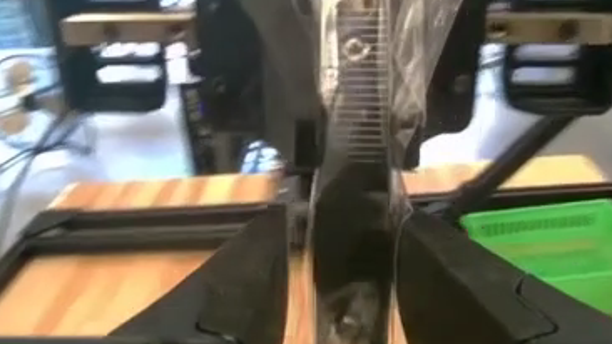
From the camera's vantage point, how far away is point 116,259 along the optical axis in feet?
2.133

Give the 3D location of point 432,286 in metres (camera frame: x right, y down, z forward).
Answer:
(0.019, 0.017, 0.083)

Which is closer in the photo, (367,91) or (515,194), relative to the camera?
(367,91)

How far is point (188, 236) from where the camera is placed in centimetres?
65.4

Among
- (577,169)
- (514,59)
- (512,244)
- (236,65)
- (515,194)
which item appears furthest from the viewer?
(577,169)

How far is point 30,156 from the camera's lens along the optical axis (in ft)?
9.870

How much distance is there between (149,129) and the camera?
3.394 metres

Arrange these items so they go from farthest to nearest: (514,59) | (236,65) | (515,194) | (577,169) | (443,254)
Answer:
(577,169), (515,194), (514,59), (236,65), (443,254)

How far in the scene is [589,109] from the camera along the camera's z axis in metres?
0.182

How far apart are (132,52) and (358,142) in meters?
0.106

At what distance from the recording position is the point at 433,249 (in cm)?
8.4

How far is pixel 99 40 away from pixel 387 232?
114 mm

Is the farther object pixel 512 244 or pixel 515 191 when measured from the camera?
pixel 515 191

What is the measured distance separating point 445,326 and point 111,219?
679mm

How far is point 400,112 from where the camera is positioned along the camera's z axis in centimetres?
9.7

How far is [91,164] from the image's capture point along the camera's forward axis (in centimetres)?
298.8

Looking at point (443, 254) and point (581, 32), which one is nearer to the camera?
point (443, 254)

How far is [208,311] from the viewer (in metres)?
0.064

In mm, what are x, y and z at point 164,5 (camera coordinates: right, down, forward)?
(-45, -53, 169)

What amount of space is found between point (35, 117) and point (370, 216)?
3371mm

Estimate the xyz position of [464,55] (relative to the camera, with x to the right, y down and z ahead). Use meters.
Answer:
(0.045, -0.033, 0.153)

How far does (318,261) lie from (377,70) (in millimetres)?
37
